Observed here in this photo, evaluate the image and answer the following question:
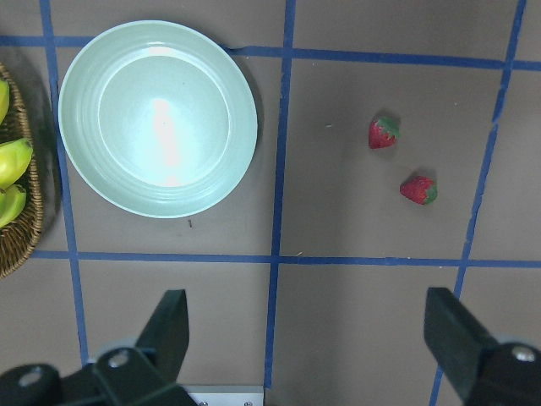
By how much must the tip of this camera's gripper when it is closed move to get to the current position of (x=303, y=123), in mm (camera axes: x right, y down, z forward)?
(18, -124, 269)

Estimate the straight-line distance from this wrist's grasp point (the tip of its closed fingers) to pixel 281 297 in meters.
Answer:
0.345

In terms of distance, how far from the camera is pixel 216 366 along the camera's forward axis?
52.3cm

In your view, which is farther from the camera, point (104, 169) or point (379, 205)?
point (379, 205)

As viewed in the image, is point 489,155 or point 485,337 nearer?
point 485,337

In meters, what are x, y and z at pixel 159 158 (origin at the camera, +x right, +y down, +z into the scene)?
(-0.127, -0.047, 0.426)

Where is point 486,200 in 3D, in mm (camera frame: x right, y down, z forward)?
(249, -1, 470)

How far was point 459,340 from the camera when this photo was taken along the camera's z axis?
117 millimetres

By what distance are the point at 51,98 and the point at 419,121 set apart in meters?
0.391

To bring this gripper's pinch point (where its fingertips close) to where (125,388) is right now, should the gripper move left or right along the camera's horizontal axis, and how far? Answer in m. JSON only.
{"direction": "left", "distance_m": 0.045}

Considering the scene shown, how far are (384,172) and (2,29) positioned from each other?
0.419m

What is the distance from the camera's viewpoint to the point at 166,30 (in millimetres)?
375

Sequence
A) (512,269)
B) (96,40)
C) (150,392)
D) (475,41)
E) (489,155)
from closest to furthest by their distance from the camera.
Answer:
(150,392) → (96,40) → (475,41) → (489,155) → (512,269)

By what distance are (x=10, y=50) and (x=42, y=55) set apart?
3.1cm

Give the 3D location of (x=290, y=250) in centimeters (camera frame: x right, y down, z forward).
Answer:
(1.6, 5.9, 47.5)

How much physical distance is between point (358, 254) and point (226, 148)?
20.4 cm

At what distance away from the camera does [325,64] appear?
41.1 centimetres

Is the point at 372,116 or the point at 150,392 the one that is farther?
the point at 372,116

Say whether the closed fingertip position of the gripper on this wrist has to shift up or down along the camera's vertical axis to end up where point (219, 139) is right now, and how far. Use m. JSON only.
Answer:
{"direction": "up", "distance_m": 0.105}

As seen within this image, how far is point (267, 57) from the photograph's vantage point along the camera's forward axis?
406mm

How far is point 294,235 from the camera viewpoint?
46.9cm

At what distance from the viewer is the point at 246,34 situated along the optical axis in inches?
15.66

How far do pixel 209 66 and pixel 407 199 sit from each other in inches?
10.48

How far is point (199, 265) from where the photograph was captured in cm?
47.5

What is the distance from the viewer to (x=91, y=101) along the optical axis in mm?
400

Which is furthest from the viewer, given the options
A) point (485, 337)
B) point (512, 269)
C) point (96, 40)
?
point (512, 269)

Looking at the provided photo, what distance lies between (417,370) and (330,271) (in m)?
0.201
